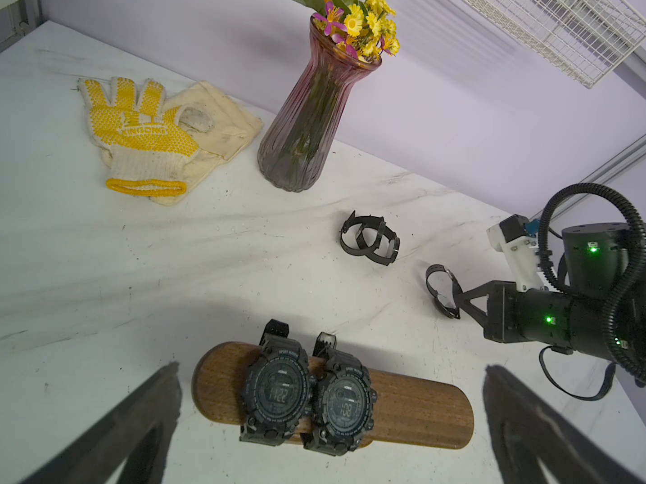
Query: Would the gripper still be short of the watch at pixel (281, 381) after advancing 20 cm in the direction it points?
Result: No
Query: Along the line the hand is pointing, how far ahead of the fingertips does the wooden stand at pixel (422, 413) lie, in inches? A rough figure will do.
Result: 4 in.
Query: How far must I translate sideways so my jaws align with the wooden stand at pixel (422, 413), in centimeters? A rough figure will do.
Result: Around 8 cm right.
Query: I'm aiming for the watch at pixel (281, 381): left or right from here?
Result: Should be left.
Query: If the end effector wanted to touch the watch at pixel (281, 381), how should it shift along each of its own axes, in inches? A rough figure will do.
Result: Move 2 in left, 4 in down and 3 in forward.
